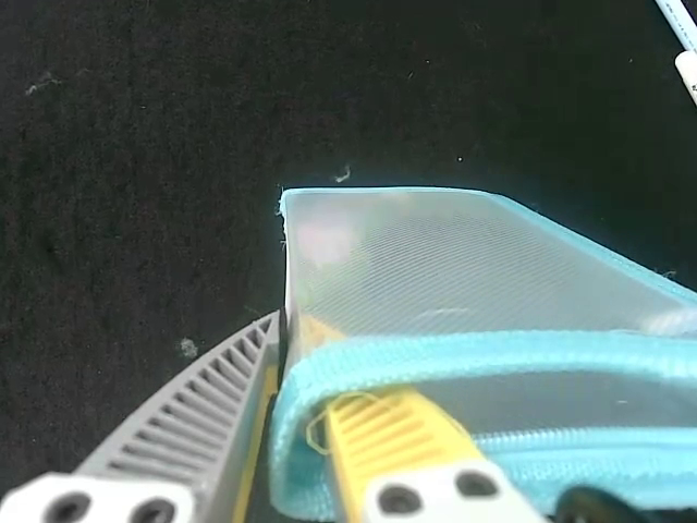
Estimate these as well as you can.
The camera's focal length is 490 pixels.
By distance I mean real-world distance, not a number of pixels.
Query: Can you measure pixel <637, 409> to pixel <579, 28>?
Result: 25.3 cm
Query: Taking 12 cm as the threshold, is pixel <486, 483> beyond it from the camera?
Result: no
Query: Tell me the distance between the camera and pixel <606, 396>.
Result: 11.8 cm
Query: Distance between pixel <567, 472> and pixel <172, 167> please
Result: 23.1 cm
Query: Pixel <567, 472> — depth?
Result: 10.8 cm
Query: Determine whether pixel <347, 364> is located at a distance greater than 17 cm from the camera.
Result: no
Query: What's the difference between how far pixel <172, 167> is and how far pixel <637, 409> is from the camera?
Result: 14.8 cm
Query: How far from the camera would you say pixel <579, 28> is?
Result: 29.3 cm
